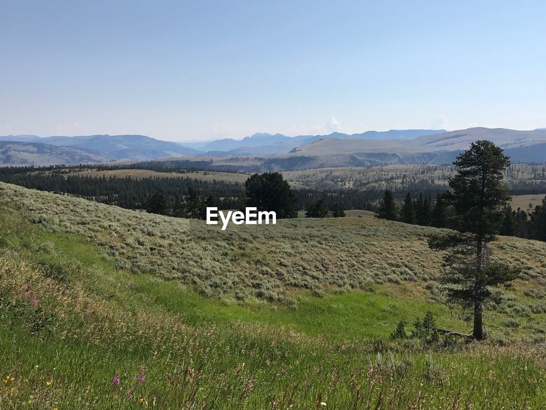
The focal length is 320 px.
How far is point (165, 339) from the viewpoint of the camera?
5.66m

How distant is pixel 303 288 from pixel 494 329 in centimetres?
1266

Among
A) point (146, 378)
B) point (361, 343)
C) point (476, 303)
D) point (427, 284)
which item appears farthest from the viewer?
point (427, 284)

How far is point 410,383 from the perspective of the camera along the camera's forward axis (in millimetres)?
4143

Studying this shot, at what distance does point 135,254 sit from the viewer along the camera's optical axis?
69.7ft

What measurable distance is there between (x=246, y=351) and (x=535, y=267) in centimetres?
4117

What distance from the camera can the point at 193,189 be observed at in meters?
70.7

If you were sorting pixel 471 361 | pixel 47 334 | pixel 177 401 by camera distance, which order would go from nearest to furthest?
pixel 177 401 < pixel 47 334 < pixel 471 361

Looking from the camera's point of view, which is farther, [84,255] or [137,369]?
[84,255]

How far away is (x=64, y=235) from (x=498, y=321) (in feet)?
97.0

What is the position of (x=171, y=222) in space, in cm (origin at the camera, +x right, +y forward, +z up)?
(-1071, 3412, -193)

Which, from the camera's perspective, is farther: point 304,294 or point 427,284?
point 427,284

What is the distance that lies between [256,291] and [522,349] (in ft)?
50.2

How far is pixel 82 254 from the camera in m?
18.2

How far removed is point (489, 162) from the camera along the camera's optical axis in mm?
16241

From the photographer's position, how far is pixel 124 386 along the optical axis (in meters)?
3.04

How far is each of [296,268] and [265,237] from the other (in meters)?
7.73

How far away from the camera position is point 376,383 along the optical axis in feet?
12.6

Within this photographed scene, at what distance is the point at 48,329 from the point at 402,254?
35.4 meters

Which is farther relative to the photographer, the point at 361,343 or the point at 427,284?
the point at 427,284

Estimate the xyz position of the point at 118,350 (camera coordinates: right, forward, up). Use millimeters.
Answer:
(-2377, 4892, -2247)

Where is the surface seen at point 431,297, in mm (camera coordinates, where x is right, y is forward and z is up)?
(13020, 25399, -7629)

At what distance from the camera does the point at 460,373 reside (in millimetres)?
5117
